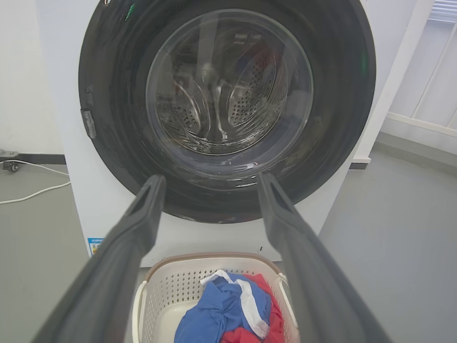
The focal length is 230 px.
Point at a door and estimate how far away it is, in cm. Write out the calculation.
Pixel: (119, 71)
Edge pixels: (81, 111), (367, 111)
Size in the image = 367 - 81 = 286 px
Real size ≈ 47.9 cm
Depth = focal length · real size / size in the image = 230 · 47.9 / 286 = 38.5 cm
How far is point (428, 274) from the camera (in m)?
0.724
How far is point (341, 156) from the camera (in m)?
0.448
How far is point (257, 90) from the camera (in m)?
0.462
